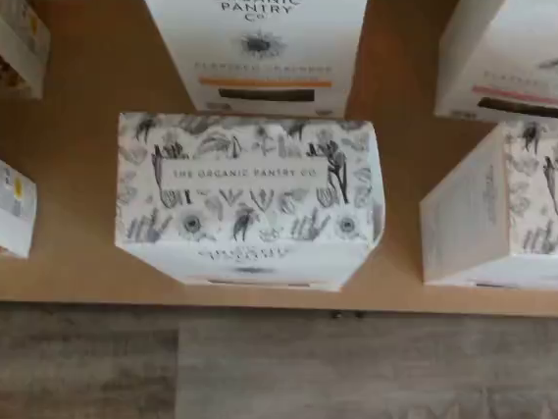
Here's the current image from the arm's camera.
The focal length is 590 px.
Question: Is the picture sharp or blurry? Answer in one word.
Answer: Blurry

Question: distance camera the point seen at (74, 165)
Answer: approximately 46.9 centimeters

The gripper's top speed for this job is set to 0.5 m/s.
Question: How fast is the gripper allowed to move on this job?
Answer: It is allowed to move at up to 0.5 m/s.

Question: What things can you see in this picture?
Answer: Several printed boxes on a brown board, with a wood-look floor below.

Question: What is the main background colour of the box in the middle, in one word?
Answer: White

